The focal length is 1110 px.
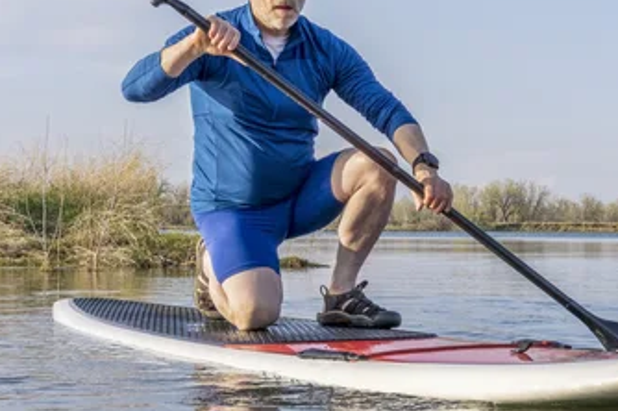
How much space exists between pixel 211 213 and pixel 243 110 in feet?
1.92

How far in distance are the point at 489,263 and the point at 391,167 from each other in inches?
474

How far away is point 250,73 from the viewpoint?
17.6ft

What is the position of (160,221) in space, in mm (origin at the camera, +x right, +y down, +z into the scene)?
(-2015, 212, 15121)

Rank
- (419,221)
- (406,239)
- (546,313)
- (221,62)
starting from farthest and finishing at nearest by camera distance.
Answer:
1. (419,221)
2. (406,239)
3. (546,313)
4. (221,62)

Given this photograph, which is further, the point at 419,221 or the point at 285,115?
the point at 419,221

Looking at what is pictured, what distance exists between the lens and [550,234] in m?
44.8

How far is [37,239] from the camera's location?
14896 millimetres

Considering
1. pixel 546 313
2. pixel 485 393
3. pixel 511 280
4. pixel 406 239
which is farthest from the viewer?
pixel 406 239

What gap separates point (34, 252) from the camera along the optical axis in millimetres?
14956

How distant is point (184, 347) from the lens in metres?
5.37

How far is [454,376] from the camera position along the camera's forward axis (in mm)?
4012

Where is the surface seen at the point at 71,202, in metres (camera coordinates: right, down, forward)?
(-3.33, -0.04, 15.70)

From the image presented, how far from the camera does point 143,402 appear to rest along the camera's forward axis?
4078mm

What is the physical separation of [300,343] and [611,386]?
1.71 meters

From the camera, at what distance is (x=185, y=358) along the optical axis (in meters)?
5.33

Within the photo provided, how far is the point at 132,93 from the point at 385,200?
4.31ft

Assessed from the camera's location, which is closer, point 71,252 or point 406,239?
point 71,252

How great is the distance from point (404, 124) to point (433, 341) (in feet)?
3.46

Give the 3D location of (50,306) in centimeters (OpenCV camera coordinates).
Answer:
(-195, 76, 850)

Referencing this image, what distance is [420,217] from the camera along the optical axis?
48779mm

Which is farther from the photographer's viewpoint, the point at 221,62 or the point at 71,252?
the point at 71,252

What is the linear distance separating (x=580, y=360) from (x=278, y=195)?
7.06 ft
